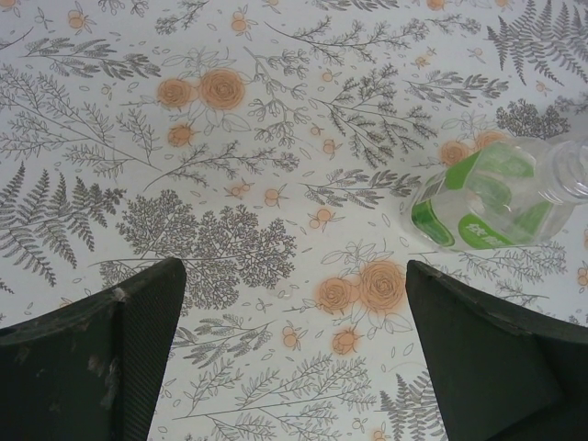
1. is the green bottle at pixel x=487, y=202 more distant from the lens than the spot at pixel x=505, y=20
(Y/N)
N
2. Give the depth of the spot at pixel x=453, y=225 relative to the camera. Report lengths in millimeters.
approximately 251mm
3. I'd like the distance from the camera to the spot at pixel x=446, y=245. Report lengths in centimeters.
approximately 28.7cm
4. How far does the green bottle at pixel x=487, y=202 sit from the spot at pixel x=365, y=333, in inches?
approximately 5.8in
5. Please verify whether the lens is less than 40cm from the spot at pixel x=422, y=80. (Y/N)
Y
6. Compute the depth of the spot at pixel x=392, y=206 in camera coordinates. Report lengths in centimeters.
approximately 32.1cm
